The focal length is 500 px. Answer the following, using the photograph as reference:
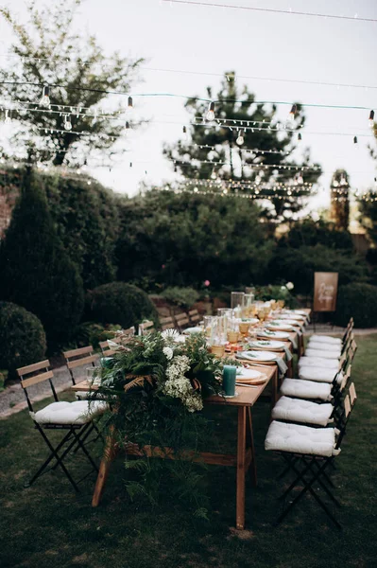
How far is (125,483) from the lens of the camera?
356 centimetres

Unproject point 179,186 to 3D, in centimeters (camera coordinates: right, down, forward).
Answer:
(-23, -236, 1211)

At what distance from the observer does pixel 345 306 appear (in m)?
11.8

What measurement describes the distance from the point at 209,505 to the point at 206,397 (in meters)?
0.72

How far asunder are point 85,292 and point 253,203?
241 inches

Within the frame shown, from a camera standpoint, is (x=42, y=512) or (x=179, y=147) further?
(x=179, y=147)

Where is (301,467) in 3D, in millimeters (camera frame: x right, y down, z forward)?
(930, 1500, 4086)

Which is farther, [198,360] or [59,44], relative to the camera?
[59,44]

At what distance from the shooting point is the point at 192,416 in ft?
9.60

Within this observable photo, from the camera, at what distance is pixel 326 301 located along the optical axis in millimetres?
11875

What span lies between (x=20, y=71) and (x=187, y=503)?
1011 cm

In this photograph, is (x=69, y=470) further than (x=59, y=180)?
No

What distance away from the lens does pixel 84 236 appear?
9.41 metres

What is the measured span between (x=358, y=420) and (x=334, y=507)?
1.97 metres

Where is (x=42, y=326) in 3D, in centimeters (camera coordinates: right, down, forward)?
(-208, 60, 711)

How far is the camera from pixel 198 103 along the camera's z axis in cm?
1447

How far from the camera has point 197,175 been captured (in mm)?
14656

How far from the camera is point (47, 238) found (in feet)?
23.7

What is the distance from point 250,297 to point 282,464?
253cm

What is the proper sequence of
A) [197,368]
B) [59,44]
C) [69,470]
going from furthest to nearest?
[59,44] > [69,470] > [197,368]

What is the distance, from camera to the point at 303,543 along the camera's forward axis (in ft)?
9.57

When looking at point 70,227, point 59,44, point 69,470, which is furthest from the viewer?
point 59,44

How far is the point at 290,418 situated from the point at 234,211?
8644 millimetres
